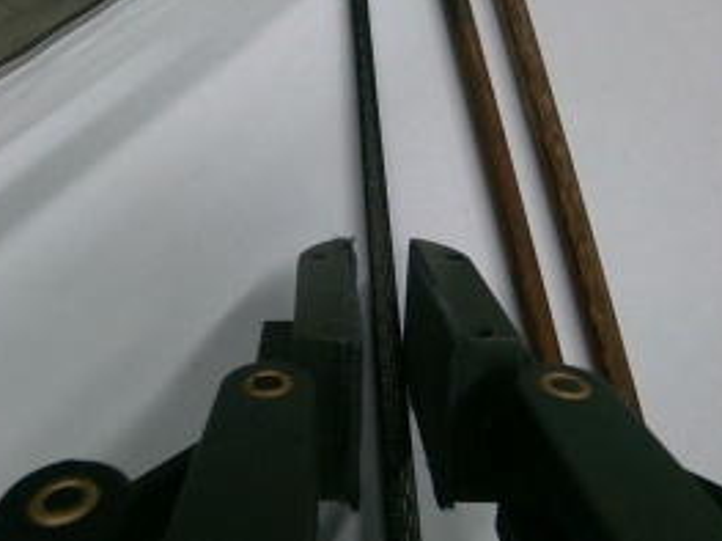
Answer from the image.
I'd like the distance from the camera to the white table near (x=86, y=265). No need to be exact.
roughly 11 centimetres
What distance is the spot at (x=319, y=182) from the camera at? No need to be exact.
roughly 13 centimetres
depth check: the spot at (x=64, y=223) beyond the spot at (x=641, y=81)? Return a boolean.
false
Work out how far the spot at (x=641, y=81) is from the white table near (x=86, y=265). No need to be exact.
roughly 14 centimetres
